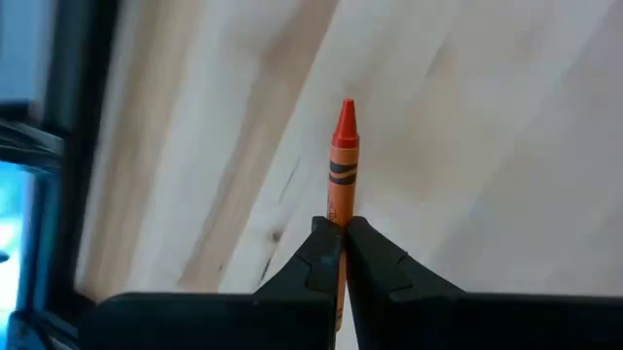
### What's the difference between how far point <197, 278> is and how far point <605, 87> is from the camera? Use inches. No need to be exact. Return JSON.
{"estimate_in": 3}

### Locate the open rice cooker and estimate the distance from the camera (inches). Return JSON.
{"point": null, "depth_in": null}

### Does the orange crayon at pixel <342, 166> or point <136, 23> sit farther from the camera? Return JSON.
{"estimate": "point <136, 23>"}

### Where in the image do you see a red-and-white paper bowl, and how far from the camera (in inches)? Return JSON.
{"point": null, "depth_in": null}

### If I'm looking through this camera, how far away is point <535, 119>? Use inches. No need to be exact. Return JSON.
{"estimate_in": 5}

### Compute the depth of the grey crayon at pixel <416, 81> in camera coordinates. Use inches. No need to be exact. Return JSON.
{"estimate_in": null}

